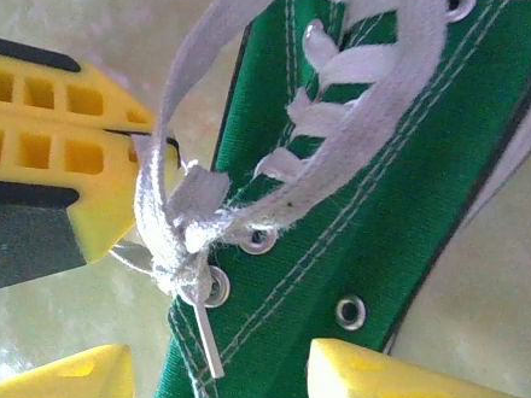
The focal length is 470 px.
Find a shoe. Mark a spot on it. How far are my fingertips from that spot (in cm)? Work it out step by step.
Where the fingertips would meet: pixel (220, 364), depth ≈ 9.3 cm
Shoe: pixel (416, 47), depth ≈ 9.9 cm
Ahead = object depth - fingertip depth = 9.9 - 9.3 = 0.6 cm
Right of the fingertips ≈ 4.2 cm
Down from the fingertips ≈ -6.5 cm
Total distance = √(ahead² + right² + down²) = √(0.6² + 4.2² + (-6.5)²) = 7.8 cm
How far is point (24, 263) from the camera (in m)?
0.13
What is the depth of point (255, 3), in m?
0.11
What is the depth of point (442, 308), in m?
0.13
